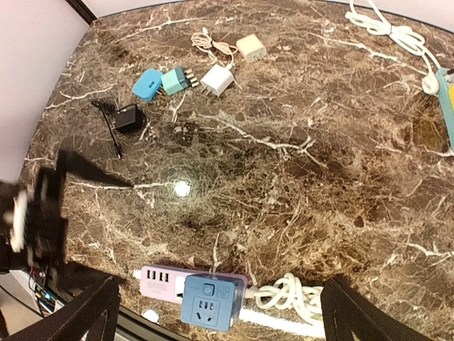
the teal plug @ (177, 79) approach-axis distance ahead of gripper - 38.8 cm
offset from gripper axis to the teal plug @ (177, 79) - left 8.0 cm, up 5.7 cm
